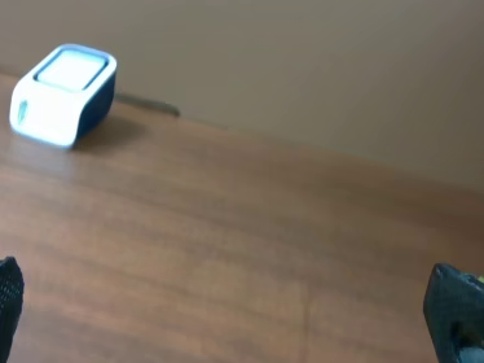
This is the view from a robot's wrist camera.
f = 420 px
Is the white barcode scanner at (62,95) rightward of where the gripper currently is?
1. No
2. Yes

1. No

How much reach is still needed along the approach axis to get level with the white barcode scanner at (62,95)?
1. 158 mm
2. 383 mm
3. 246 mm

2. 383 mm

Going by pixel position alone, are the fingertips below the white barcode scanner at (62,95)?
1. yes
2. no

1. yes

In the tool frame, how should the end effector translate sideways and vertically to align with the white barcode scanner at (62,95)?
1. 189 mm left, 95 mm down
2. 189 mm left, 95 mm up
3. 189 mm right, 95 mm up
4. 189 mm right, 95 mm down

1. 189 mm left, 95 mm down

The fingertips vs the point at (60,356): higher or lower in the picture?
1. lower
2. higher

2. higher

